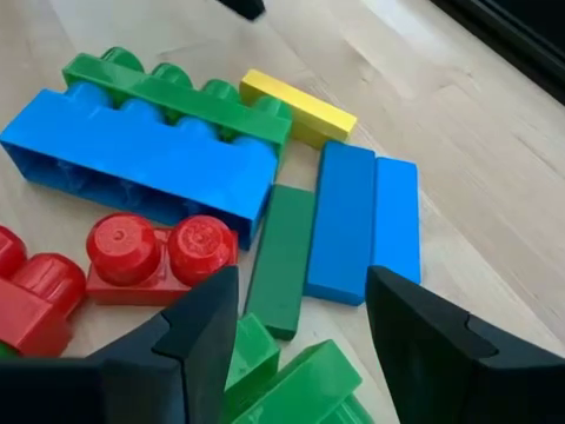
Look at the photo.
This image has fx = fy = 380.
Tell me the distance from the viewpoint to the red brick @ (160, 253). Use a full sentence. Seen from the camera, the red brick @ (160, 253) lies at a depth of 16.2cm.
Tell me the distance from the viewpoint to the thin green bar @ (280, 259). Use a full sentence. Seen from the camera, the thin green bar @ (280, 259) lies at a depth of 17.9cm.
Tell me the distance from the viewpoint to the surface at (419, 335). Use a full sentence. Seen from the camera, the surface at (419, 335) lies at a depth of 7.6cm.
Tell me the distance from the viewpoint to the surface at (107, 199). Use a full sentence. Seen from the camera, the surface at (107, 199) lies at a depth of 19.4cm.
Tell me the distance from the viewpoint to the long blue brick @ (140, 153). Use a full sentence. Seen from the camera, the long blue brick @ (140, 153) lies at a depth of 17.9cm.
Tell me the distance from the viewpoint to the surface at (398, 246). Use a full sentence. Seen from the camera, the surface at (398, 246) lies at a depth of 19.2cm.
